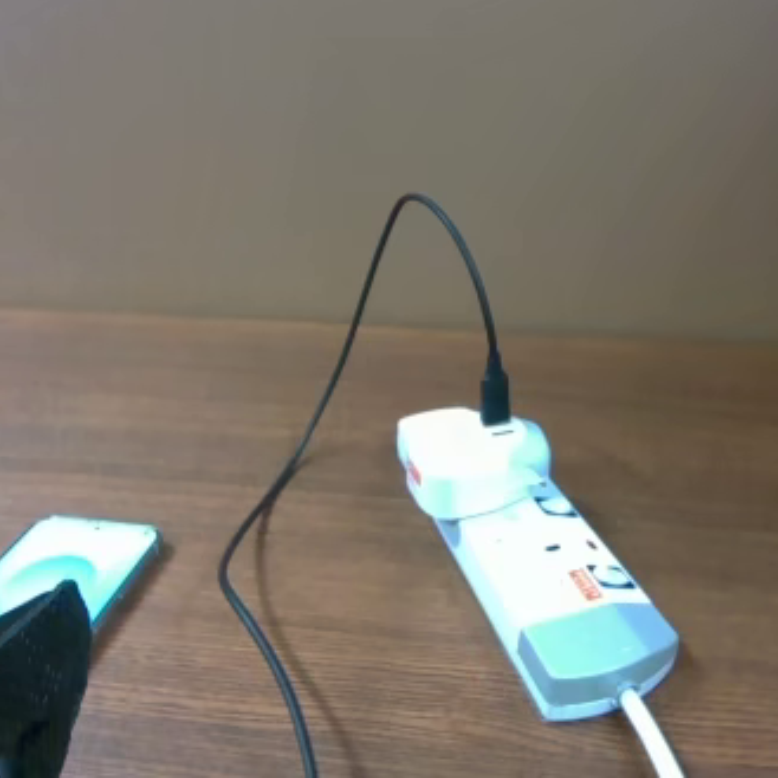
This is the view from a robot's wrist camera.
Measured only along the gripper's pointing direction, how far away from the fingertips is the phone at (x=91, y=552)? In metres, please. Close to 0.222 m.
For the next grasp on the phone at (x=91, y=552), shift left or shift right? Left, judging by the image.
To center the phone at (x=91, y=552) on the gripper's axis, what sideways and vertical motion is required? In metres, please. Move the gripper 0.179 m left and 0.171 m down.
